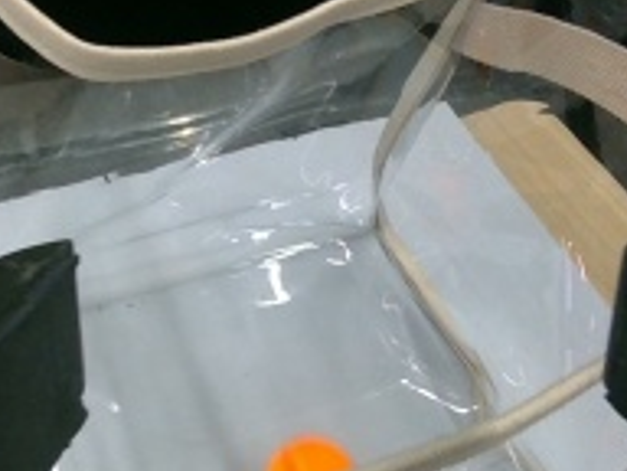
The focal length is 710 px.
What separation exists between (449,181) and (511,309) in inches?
3.84

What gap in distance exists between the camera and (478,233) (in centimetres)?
43.6

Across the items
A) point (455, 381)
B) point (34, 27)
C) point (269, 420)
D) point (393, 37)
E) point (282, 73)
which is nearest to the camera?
point (34, 27)

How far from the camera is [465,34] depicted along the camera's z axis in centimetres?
28.9

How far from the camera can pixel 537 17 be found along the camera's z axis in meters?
0.282

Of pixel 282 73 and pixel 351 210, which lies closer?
pixel 282 73

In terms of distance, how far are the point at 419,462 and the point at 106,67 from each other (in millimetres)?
131

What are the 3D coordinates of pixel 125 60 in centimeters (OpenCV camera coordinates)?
(-5.0, -4.7, 18.8)

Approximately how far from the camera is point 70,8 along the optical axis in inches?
41.86

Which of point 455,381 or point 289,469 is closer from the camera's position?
point 289,469

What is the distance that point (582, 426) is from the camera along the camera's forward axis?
360 millimetres

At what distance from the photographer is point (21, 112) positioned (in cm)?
23.2

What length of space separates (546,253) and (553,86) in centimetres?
15.2

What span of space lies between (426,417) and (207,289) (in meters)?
0.133

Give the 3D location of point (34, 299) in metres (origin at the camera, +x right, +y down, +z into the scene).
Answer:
(-0.031, 0.007, 0.078)

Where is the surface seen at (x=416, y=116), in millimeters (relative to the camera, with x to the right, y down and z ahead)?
(47, -55, 332)

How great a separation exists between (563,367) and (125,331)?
0.760ft

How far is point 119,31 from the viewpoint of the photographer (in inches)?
44.38

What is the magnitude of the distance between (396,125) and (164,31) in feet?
2.997

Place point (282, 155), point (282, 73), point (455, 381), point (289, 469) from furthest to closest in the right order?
point (282, 155) → point (455, 381) → point (289, 469) → point (282, 73)

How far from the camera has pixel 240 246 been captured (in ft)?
1.329

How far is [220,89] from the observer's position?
0.232 m

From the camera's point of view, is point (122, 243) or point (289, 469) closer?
point (289, 469)
